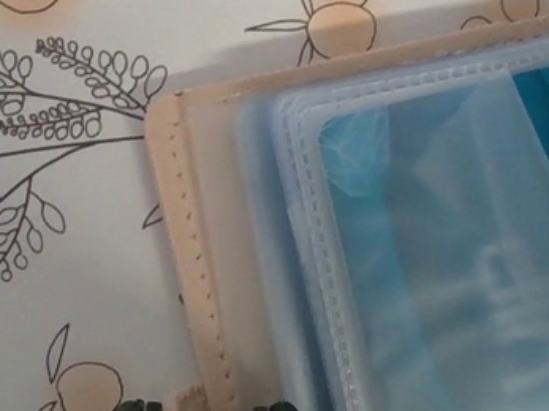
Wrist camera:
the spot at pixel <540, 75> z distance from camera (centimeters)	10
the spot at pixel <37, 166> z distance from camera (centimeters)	10
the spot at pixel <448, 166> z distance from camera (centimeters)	10
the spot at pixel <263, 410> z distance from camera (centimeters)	9
